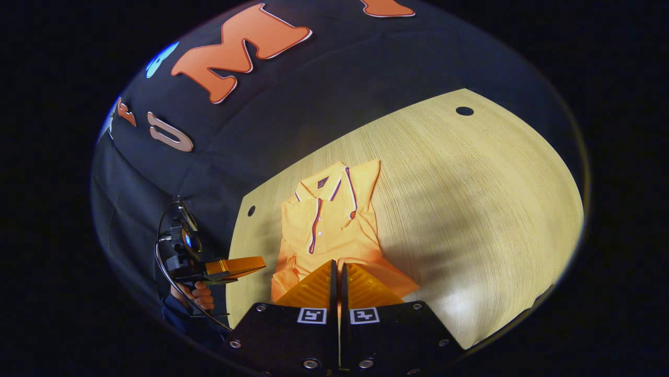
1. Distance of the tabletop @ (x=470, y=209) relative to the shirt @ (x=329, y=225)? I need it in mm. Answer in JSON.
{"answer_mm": 270}
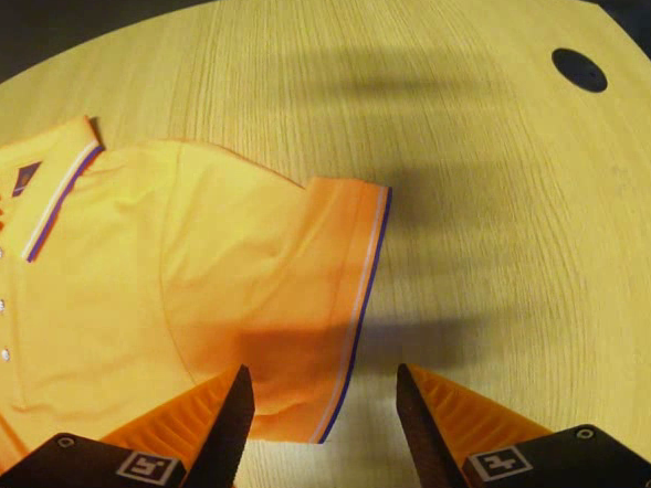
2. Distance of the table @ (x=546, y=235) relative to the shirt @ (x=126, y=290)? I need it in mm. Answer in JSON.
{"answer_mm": 229}
